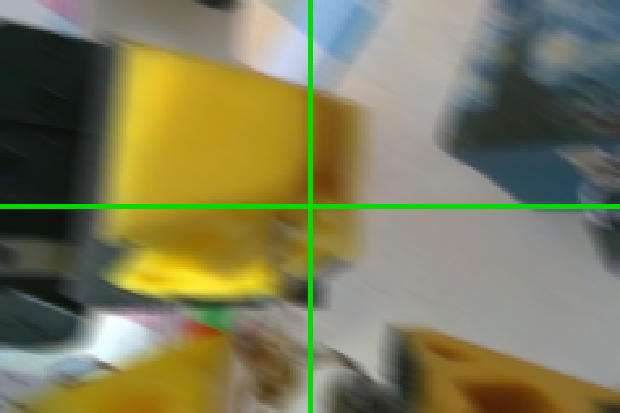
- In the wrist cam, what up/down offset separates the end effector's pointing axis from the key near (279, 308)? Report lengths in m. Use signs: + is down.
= -0.012
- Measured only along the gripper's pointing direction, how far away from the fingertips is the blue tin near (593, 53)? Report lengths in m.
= 0.168
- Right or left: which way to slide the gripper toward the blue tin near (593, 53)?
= right
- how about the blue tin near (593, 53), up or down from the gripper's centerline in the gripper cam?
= up
